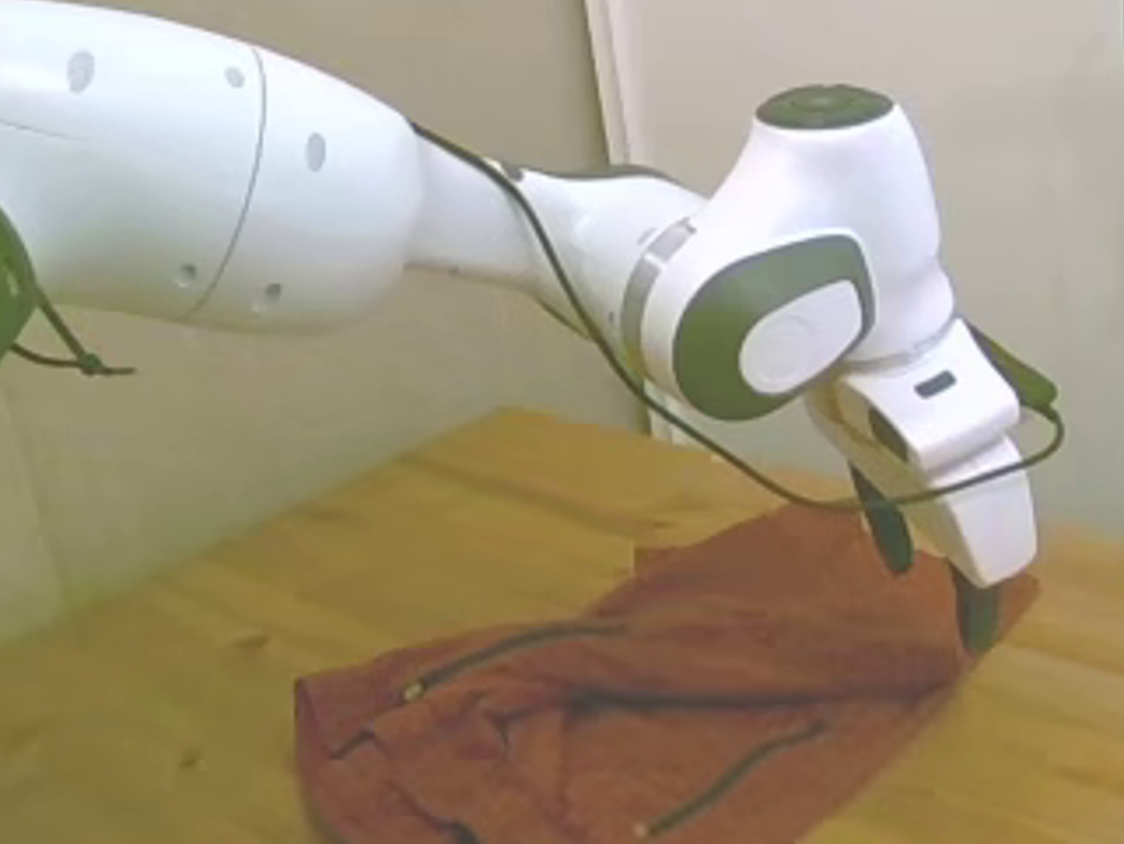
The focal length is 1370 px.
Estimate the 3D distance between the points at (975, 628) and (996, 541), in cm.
11.2
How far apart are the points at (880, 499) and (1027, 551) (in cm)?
14.9
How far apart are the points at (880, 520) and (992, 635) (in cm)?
9.8
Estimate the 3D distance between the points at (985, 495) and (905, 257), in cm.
12.7
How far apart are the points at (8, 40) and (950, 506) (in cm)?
46.6
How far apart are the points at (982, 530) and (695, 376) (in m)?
0.177
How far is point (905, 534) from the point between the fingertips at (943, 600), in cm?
4.7
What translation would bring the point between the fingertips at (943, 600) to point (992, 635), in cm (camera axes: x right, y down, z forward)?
2.1, 0.9, -4.4
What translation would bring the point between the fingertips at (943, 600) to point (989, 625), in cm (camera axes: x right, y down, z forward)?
1.8, 0.1, -5.1
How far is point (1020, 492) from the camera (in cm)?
69.5
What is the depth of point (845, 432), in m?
0.818
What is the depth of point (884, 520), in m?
0.852
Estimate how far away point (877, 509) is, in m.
0.851
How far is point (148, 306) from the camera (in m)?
0.487
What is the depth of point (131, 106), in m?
0.451
